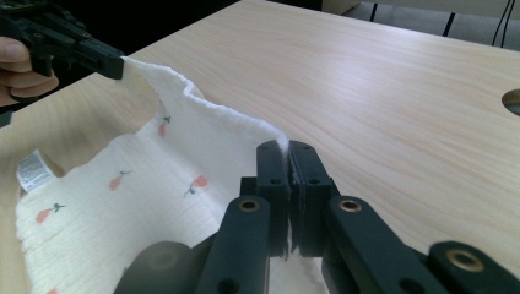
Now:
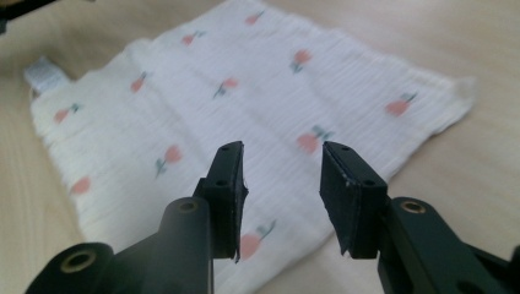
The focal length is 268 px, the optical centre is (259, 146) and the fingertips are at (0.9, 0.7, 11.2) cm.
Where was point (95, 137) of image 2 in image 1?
[70, 241]
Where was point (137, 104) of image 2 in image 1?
[114, 204]
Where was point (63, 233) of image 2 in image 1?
out of view
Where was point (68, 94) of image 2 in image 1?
[51, 193]
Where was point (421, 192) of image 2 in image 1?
out of view
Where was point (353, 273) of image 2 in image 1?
out of view
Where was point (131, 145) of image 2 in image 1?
[103, 250]
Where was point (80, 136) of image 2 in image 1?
[57, 239]
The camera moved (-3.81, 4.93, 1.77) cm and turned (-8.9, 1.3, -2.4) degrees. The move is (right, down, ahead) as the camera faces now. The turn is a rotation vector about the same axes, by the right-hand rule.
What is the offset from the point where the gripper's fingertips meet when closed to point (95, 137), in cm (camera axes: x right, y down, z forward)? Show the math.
Same point in image 1: (70, 241)
Lens distortion: small
With the camera's turn undone = (70, 241) rotated by (8.9, -1.3, 2.4) degrees = (66, 190)
Disparity in y = 190 - 137 = 53 px
Pixels from centre = 190 - 146 = 44 px
Depth = (focal length * move down - pixels from centre * move ahead) / disparity = (268 * 4.93 - 44 * 1.77) / 53 = (1321.24 - 77.88) / 53 = 1243.36 / 53 = 23.5 cm
Right of the camera ≈ -14.6 cm
Down from the camera ≈ -0.8 cm
From the fingertips = (right, down, depth) - fingertips = (-14.6, -0.8, 23.5) - (0.9, 0.7, 11.2) = (-15.5, -1.5, 12.3) cm
Between the fingers? no
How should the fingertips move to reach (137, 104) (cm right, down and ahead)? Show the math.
Same point in image 1: (114, 204)
Lens distortion: small
With the camera's turn undone = (114, 204) rotated by (8.9, -1.3, 2.4) degrees = (108, 156)
Disparity in y = 156 - 104 = 52 px
Pixels from centre = 156 - 146 = 10 px
Depth = (focal length * move down - pixels from centre * move ahead) / disparity = (268 * 4.93 - 10 * 1.77) / 52 = (1321.24 - 17.7) / 52 = 1303.54 / 52 = 25.1 cm
Right of the camera = (x - centre x) * depth / focal length = (137 - 259) * 25.1 / 268 = -11.4 cm
Down from the camera = (y - centre y) * depth / focal length = (104 - 146) * 25.1 / 268 = -3.9 cm
From the fingertips = (right, down, depth) - fingertips = (-11.4, -3.9, 25.1) - (0.9, 0.7, 11.2) = (-12.3, -4.6, 13.9) cm
Between the fingers? no
